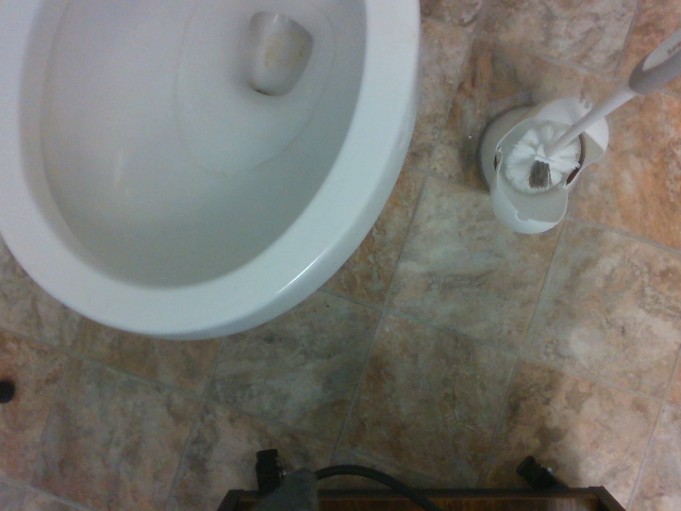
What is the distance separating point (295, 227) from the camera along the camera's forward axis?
0.512m

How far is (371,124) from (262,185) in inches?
7.79

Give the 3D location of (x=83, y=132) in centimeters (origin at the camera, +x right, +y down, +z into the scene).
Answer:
(-24.8, -11.1, 62.5)

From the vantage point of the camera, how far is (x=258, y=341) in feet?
2.847

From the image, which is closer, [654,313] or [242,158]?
[242,158]

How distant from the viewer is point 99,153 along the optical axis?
0.638 metres

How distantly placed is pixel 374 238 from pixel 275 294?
1.213 feet

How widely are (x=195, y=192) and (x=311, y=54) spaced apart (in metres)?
0.224

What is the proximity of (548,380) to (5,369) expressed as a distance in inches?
28.56

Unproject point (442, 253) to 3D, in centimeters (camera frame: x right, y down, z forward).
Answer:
(13.3, 0.8, 86.1)

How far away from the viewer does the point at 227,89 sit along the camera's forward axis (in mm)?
742

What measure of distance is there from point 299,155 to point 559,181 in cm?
32.5

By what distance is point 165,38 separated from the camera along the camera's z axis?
0.693 meters

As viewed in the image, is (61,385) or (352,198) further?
(61,385)

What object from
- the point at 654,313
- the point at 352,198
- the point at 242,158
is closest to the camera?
the point at 352,198

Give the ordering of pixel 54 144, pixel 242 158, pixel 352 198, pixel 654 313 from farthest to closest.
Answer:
pixel 654 313
pixel 242 158
pixel 54 144
pixel 352 198

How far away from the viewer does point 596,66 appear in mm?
854

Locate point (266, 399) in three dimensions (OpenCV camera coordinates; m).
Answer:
(-0.101, 0.203, 0.866)

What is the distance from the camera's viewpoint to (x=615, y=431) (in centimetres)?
84.6

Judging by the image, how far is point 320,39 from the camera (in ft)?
2.409

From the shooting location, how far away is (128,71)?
66.7 cm

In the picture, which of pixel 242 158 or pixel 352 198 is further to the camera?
pixel 242 158

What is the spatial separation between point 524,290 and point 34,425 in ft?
2.235
